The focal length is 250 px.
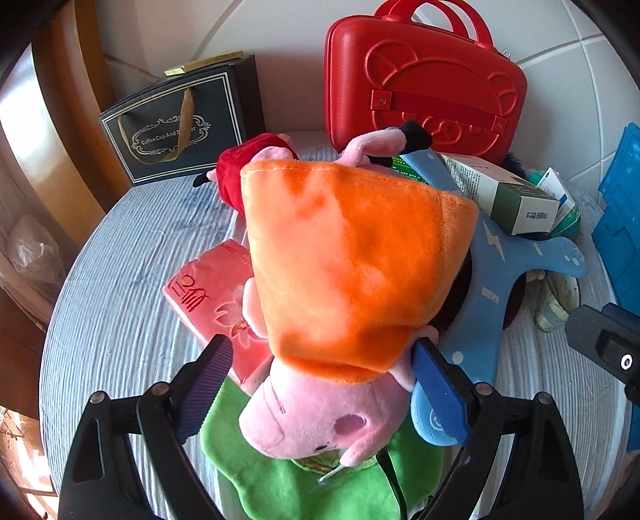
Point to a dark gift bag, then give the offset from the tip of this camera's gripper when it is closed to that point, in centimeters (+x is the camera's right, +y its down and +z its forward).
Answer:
(175, 124), offset (-21.7, -25.6, 14.6)

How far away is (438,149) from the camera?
27.7 centimetres

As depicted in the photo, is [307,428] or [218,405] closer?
[307,428]

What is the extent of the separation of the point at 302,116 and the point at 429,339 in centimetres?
42.3

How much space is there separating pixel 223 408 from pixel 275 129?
43.7cm

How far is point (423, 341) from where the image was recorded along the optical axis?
0.342ft

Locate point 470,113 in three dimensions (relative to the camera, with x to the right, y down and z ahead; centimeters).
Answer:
(19.7, -20.6, 22.7)

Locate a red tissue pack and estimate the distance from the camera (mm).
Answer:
(211, 296), 175 mm

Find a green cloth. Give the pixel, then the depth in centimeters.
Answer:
[279,480], 13.9 centimeters

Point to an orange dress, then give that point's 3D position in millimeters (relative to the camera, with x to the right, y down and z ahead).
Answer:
(343,256), at (10, -6, 97)

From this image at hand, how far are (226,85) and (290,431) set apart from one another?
374 mm

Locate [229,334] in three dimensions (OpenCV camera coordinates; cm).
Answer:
(-6.2, 4.4, 15.8)

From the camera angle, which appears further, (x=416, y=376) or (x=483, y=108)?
(x=483, y=108)

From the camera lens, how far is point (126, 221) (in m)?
0.34

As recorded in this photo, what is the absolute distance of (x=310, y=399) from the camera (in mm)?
114

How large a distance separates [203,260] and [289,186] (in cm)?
14.2

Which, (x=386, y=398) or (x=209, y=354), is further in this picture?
(x=386, y=398)

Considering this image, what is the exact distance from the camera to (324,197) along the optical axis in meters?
0.09

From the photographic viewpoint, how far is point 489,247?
0.513ft

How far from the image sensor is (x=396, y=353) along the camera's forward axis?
0.10 m

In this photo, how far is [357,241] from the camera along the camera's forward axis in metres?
0.10
